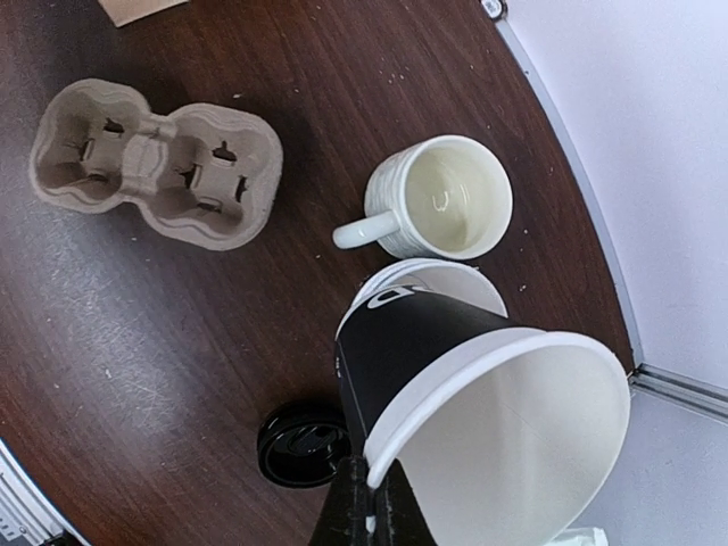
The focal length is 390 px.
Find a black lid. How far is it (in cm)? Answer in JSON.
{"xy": [304, 437], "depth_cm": 30.9}
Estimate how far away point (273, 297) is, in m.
0.321
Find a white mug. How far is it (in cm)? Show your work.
Location: (438, 199)
Endpoints: (365, 195), (512, 198)
Span in the image = sqrt((512 - 365)^2 + (198 - 195)^2) = 147 px
True span ≈ 11.8 cm
Distance from the camera = focal length * true span / span in the image = 390 * 11.8 / 147 = 31.3 cm
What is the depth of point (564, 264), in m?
0.398
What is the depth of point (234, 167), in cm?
30.4
